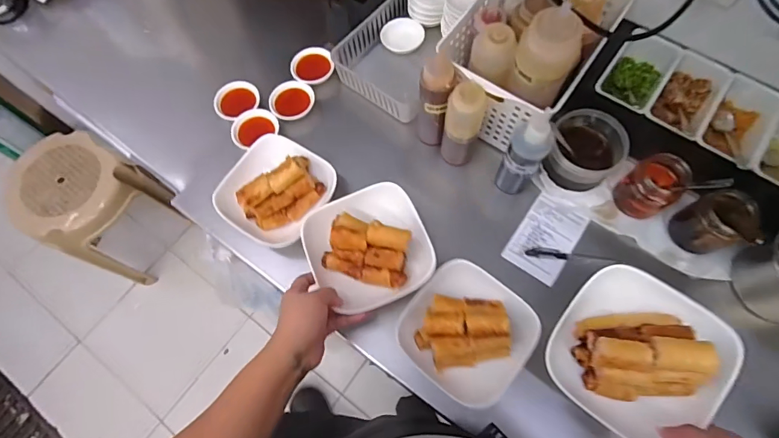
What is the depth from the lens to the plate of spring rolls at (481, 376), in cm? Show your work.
Edge pixels: (416, 293), (519, 373)
Physical span parallel to the image plane ≈ 16.3 cm
Apparent span = √((519 − 416)² + (373 − 293)²) = 130 px
Focal length ≈ 420 px
Depth = focal length × physical span ÷ apparent span = 420 × 16.3 ÷ 130 = 52.7 cm
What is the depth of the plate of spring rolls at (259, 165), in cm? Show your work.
Edge pixels: (308, 149), (240, 232)
Physical span parallel to the image plane ≈ 15.3 cm
Apparent span = √((308 − 240)² + (232 − 149)²) = 107 px
Depth = focal length × physical span ÷ apparent span = 420 × 15.3 ÷ 107 = 60.1 cm
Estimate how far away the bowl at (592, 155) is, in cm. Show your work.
Edge pixels: (542, 160), (625, 160)
Physical span parallel to the image plane ≈ 11.9 cm
Apparent span = 625 − 542 = 83 px
Depth = focal length × physical span ÷ apparent span = 420 × 11.9 ÷ 83 = 60.2 cm
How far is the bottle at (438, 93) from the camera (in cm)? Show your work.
Edge pixels: (444, 53), (421, 141)
Physical span parallel to the image plane ≈ 12.8 cm
Apparent span = √((444 − 421)² + (141 − 53)²) = 91 px
Depth = focal length × physical span ÷ apparent span = 420 × 12.8 ÷ 91 = 59.1 cm
